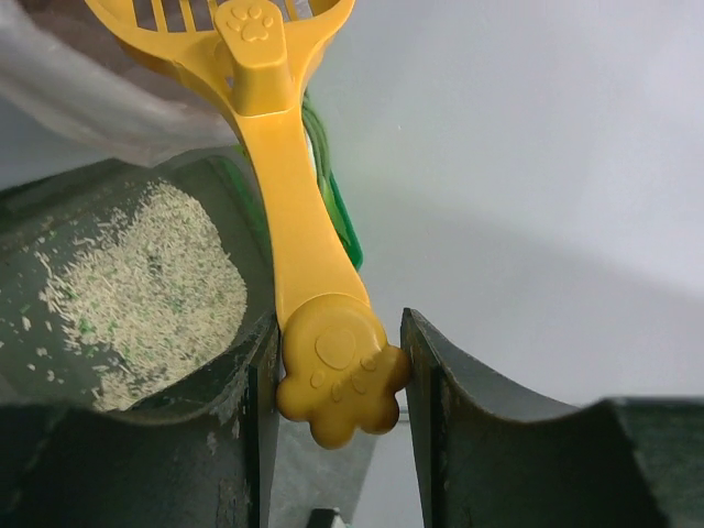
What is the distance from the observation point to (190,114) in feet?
0.478

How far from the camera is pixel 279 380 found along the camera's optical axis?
0.129 m

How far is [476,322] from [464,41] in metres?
0.465

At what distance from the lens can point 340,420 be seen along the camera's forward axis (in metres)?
0.115

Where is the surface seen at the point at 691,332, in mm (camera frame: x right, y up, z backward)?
(541, -108, -674)

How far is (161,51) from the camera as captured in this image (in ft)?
0.456

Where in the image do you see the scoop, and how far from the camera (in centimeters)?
[276,144], 13.7 centimeters

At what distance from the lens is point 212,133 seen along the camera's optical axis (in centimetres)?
15.8

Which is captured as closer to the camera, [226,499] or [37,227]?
[226,499]

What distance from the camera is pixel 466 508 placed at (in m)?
0.077

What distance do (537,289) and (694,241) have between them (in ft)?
0.729

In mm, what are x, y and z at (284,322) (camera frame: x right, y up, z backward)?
(-19, -17, -125)

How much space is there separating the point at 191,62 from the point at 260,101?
0.095 ft

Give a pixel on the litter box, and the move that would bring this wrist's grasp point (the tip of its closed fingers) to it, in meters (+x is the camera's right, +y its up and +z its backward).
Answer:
[66, 182], offset (-0.208, 0.080, -0.167)

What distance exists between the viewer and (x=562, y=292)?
2.321 feet

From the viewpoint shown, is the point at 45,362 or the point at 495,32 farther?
the point at 495,32

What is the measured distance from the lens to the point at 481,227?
69.2 centimetres

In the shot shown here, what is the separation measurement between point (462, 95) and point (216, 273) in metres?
0.413

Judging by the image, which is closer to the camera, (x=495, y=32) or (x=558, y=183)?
(x=495, y=32)
